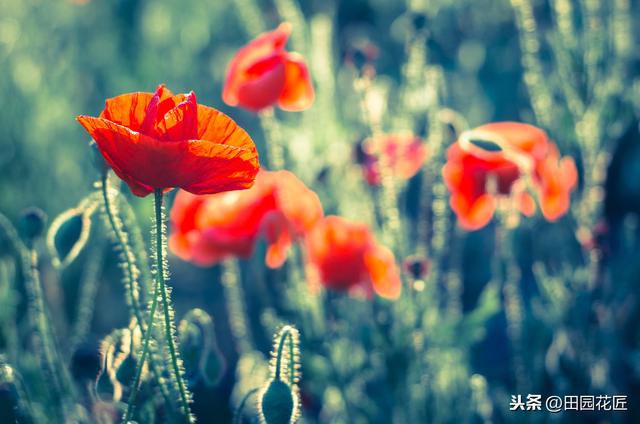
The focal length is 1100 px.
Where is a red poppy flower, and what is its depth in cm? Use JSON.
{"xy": [173, 143], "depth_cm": 40.4}
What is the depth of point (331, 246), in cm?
60.5
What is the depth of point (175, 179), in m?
0.413
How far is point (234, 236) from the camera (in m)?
0.600
